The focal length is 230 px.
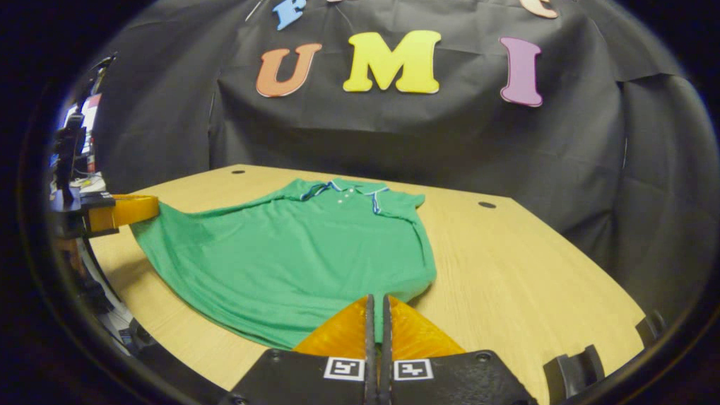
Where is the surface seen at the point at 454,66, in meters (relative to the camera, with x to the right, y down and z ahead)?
(0.304, -0.522, 0.578)

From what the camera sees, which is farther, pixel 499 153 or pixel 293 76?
pixel 293 76

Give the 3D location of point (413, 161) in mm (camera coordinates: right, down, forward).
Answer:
(183, -160, 746)

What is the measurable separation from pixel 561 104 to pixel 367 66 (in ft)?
2.34

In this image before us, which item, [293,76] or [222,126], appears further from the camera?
[222,126]

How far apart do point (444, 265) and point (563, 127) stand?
27.43 inches

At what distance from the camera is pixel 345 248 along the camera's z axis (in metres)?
0.34

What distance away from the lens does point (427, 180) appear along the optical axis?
2.487 ft

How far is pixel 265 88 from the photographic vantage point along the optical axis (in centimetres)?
80.5

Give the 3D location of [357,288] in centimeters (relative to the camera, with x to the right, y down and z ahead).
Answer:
(-0.5, 11.4, 24.8)

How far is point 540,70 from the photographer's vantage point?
1.444ft

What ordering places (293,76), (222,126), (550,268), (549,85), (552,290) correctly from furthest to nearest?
1. (222,126)
2. (293,76)
3. (549,85)
4. (550,268)
5. (552,290)

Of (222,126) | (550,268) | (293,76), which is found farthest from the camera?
(222,126)

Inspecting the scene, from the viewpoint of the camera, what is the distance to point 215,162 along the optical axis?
36.89 inches

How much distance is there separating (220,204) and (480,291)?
54.5cm

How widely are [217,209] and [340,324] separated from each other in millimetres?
433

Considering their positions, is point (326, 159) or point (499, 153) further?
point (326, 159)

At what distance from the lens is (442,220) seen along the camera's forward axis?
0.46m

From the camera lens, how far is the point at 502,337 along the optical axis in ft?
0.51

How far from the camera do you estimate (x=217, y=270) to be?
0.813ft

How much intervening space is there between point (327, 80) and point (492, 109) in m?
0.61

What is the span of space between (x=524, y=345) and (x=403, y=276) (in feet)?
0.60

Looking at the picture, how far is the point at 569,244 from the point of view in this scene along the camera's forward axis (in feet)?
1.07
